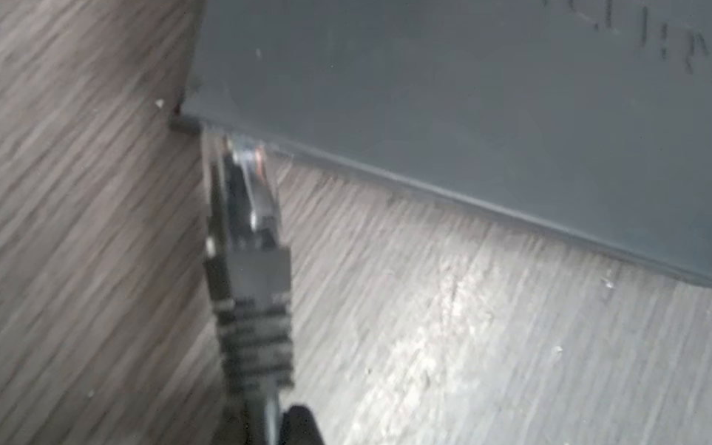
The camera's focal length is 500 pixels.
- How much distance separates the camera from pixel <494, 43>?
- Approx. 115 mm.
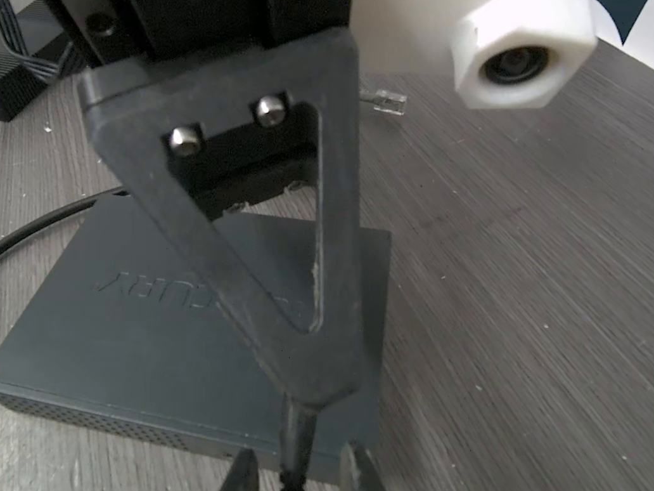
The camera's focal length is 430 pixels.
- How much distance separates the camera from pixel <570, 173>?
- Approx. 275 mm.
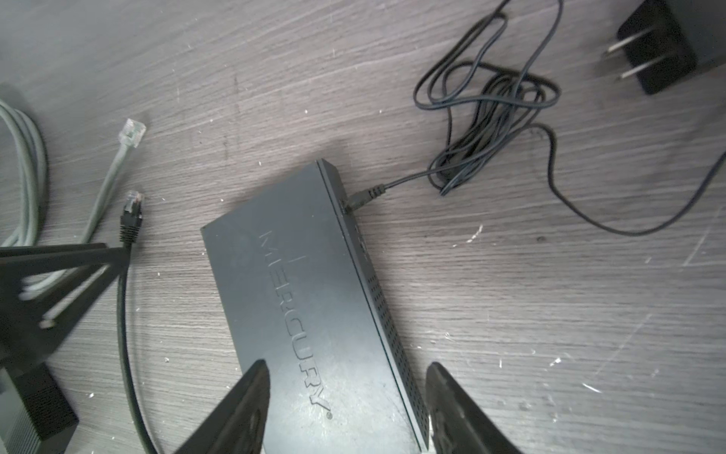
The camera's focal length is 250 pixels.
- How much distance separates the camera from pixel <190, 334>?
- Approx. 218 mm.
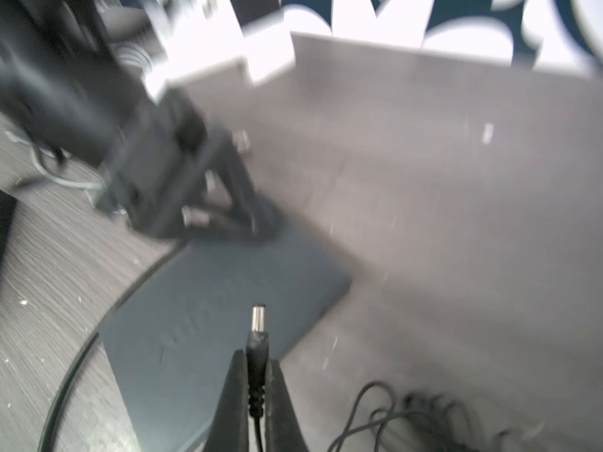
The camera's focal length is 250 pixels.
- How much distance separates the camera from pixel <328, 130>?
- Approx. 279 mm.
